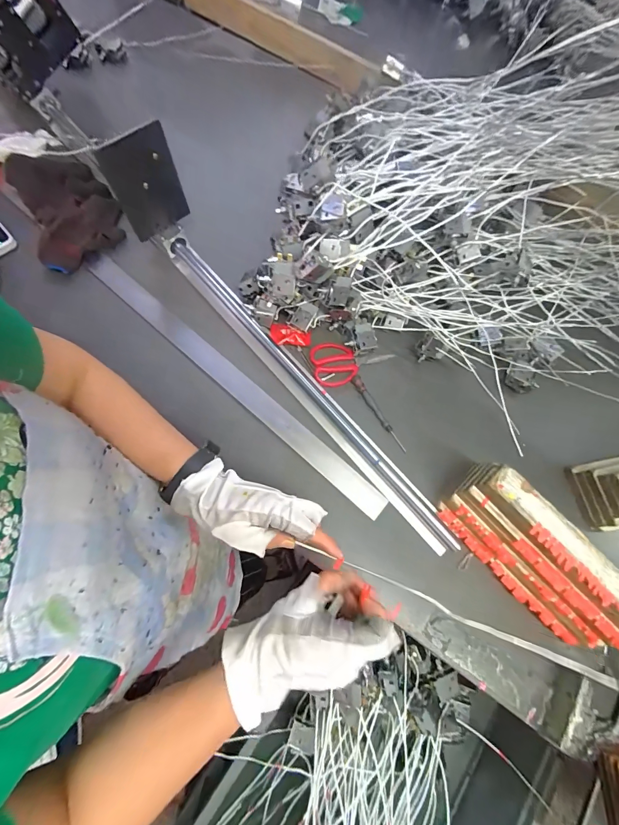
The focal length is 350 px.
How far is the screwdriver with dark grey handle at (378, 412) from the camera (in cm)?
56.0
